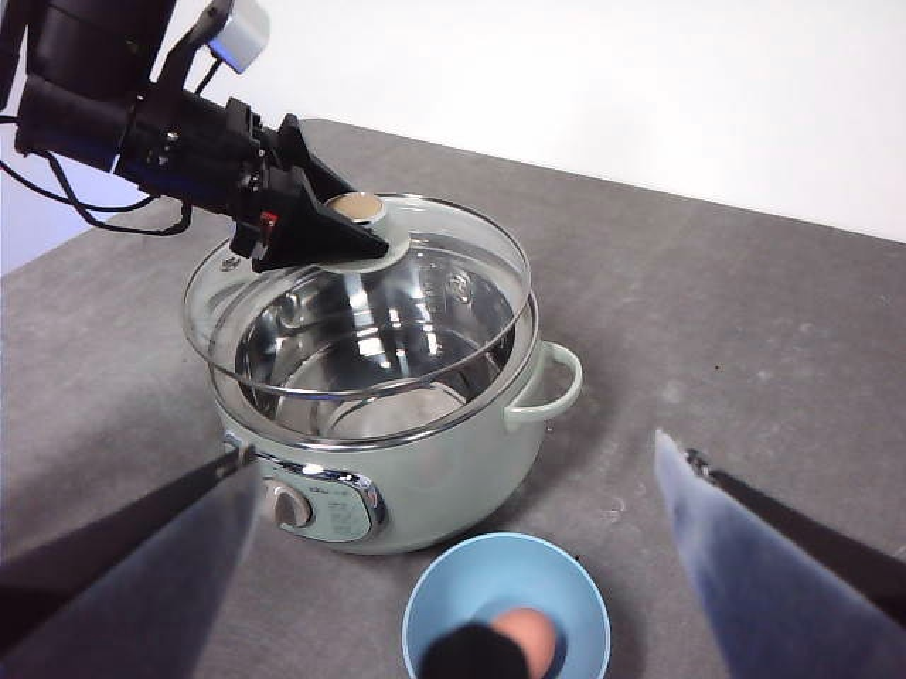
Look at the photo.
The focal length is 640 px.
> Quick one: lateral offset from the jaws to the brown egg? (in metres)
0.040 metres right.
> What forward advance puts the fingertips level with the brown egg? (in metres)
Approximately 0.181 metres.
